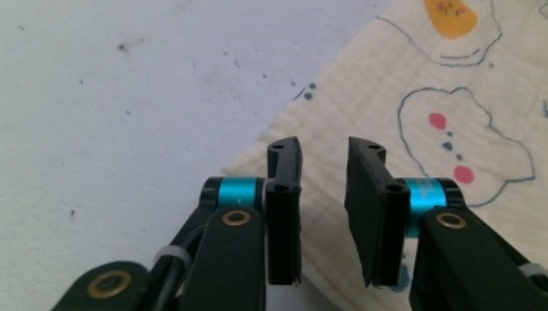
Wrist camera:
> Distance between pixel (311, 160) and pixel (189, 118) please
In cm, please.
Straight line: 6.0 cm.
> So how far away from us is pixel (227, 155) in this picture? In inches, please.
5.4 in from the camera.
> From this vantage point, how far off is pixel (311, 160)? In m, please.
I'd estimate 0.121 m.
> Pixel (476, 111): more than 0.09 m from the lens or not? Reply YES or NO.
YES
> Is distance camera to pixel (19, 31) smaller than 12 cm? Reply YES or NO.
NO
